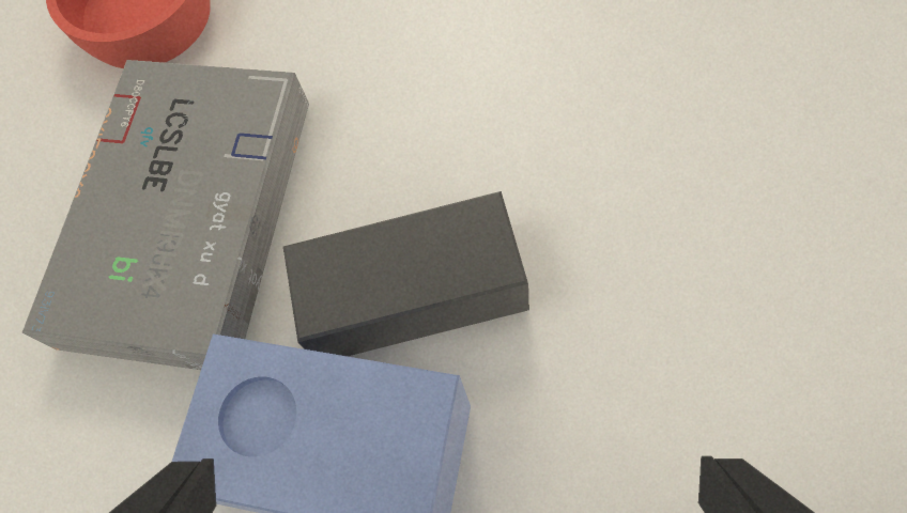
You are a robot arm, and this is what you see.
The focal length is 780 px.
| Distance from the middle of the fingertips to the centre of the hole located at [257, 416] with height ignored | 54 millimeters |
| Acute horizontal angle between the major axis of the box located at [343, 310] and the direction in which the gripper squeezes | 13° |
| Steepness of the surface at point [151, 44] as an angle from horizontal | 85° |
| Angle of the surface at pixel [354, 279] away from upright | 90° |
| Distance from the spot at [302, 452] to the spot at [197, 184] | 90 millimeters |
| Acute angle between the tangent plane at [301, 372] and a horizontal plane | 0° |
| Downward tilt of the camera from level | 66° |
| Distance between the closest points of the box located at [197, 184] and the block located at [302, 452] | 5 millimeters |
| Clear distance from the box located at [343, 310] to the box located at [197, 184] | 12 millimeters |
